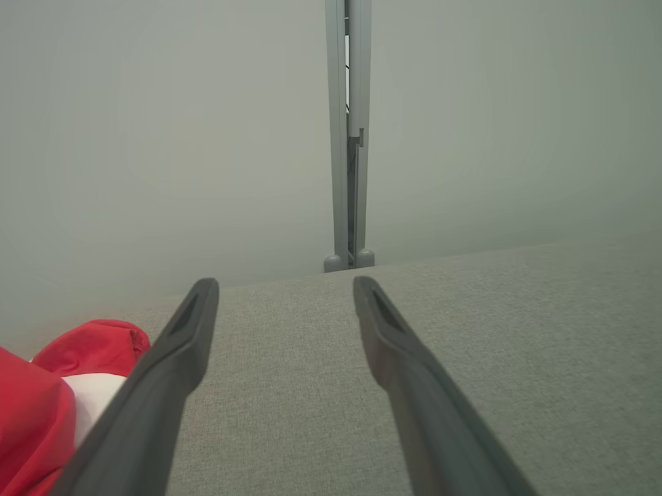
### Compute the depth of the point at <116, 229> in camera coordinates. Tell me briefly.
64.6 cm, roughly.

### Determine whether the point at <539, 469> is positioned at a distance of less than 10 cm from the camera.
No

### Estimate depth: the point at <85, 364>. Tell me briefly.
Depth: 26.3 cm.

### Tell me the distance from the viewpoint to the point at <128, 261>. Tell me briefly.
About 68.1 cm.

